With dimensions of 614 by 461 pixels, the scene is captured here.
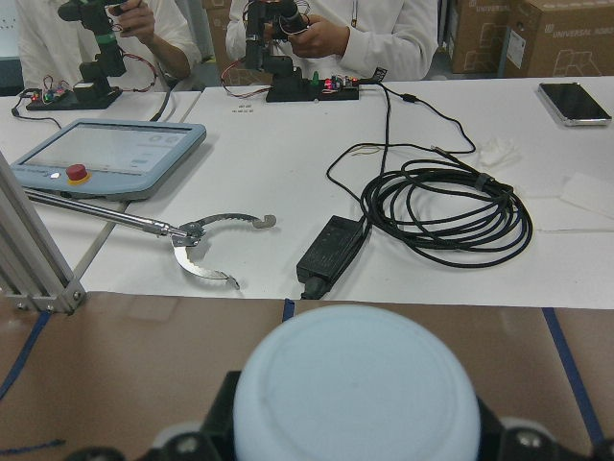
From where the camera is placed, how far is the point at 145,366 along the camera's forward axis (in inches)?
15.52

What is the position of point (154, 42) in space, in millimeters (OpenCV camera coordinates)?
(-386, -471, 1117)

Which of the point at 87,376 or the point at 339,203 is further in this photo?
the point at 339,203

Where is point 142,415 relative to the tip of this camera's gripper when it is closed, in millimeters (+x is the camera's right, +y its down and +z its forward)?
(-146, 92, 200)

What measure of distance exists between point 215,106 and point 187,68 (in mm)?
369

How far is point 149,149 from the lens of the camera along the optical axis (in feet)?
2.542

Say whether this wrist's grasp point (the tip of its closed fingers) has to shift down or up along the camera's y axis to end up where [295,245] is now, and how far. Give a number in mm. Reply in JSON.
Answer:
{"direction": "up", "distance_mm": 37}

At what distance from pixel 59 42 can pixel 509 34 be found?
223.7 centimetres

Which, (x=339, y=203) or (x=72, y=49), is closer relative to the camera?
(x=339, y=203)

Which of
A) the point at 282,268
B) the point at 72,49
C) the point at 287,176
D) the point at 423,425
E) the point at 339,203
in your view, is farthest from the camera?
the point at 72,49

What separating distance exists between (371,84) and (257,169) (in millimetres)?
371

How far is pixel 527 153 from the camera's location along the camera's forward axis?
73.2 centimetres

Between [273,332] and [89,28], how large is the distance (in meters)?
0.999

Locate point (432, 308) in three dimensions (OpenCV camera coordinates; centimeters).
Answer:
(11.5, 7.3, 41.7)

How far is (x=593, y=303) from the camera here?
0.502 m

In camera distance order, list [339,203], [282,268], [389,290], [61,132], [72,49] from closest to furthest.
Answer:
1. [389,290]
2. [282,268]
3. [339,203]
4. [61,132]
5. [72,49]

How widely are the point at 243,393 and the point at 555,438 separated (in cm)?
30.3

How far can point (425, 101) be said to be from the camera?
0.899 metres

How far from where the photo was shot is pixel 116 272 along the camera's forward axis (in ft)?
1.953

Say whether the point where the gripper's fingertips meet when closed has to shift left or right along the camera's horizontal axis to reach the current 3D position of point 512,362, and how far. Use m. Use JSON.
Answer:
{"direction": "right", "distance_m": 0.158}

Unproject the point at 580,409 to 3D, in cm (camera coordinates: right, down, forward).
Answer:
(20.7, 13.6, 33.7)

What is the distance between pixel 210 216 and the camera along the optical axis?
644 mm

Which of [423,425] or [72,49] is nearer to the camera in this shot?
[423,425]

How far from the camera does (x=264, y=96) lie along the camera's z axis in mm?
975

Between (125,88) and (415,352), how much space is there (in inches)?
43.76

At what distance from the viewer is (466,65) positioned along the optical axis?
274.2 cm

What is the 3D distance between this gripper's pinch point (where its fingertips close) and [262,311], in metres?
0.276
